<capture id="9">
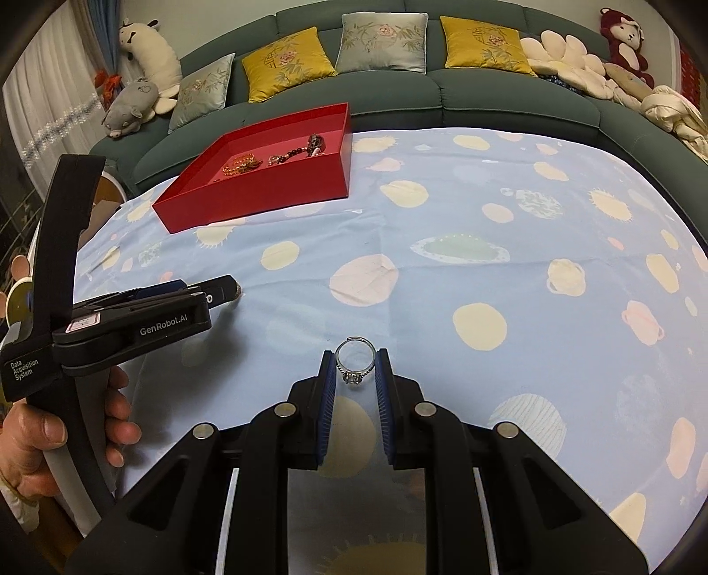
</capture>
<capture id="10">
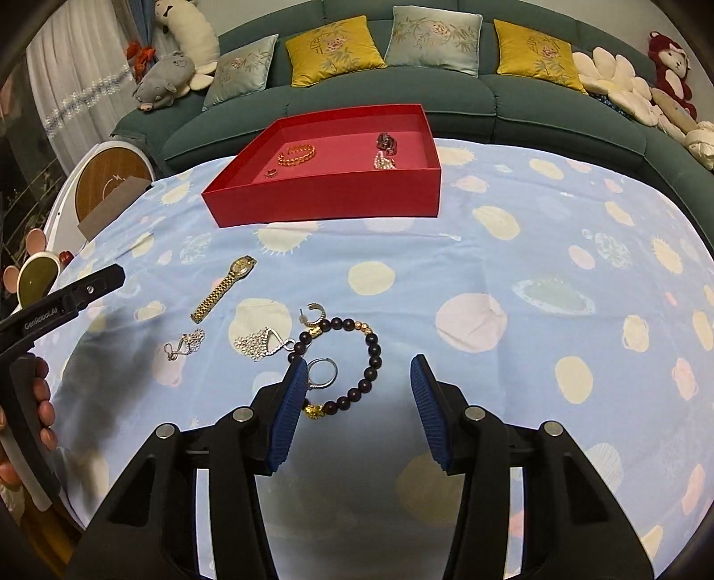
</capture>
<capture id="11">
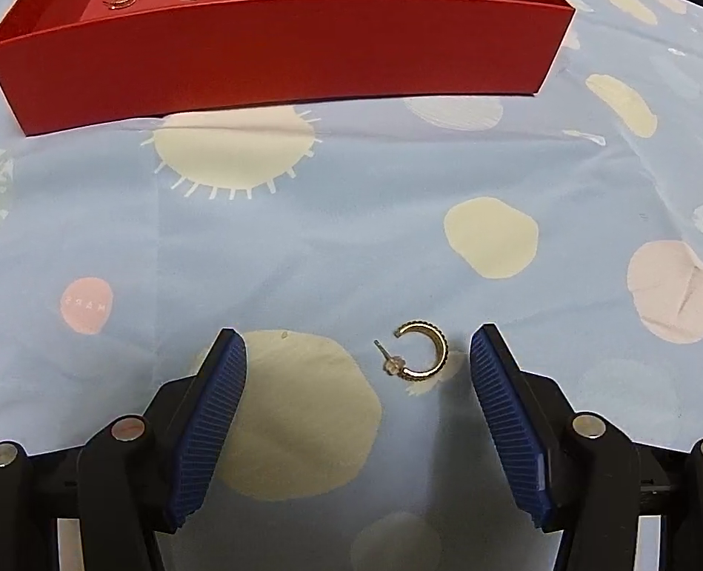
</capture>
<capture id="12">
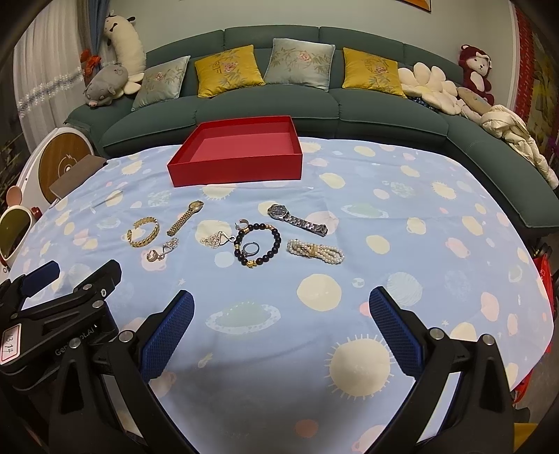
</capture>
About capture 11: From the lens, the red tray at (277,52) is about 15.2cm away.
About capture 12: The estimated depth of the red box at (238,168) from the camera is 35.1cm.
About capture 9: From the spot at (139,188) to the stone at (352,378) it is 148.5cm.
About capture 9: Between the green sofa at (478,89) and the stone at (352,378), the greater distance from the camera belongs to the green sofa.
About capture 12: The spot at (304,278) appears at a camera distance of 23.5cm.
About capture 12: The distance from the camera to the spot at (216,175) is 35.9cm.
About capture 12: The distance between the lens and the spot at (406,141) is 95.1cm.
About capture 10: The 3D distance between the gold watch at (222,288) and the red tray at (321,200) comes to 12.0cm.
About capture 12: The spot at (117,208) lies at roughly 33.8cm from the camera.
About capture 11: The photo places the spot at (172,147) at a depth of 15.3cm.
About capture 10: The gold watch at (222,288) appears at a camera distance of 22.6cm.
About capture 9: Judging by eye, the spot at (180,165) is 90.1cm from the camera.
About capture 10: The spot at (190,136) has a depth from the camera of 90.5cm.
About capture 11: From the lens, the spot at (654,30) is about 25.7cm away.
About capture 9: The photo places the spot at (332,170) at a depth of 24.0cm.
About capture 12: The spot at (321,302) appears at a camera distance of 21.3cm.
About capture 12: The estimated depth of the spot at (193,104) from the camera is 97.3cm.
